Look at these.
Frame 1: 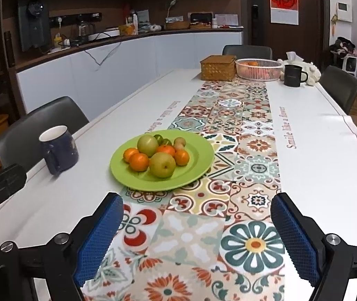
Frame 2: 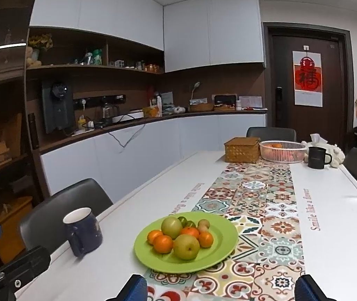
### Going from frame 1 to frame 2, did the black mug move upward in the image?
no

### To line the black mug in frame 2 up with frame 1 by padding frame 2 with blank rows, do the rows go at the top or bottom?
bottom

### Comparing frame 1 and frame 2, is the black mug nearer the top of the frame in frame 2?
no

